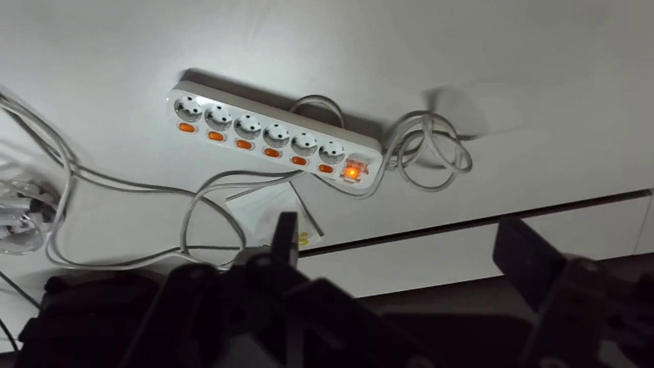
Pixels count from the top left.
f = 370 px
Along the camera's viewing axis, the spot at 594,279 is 110mm out.
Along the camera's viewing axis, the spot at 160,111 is 568mm out.
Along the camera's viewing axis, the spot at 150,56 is 519mm out.
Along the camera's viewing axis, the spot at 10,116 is 573mm out.
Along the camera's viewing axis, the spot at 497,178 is 641mm out.
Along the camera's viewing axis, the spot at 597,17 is 487mm out.
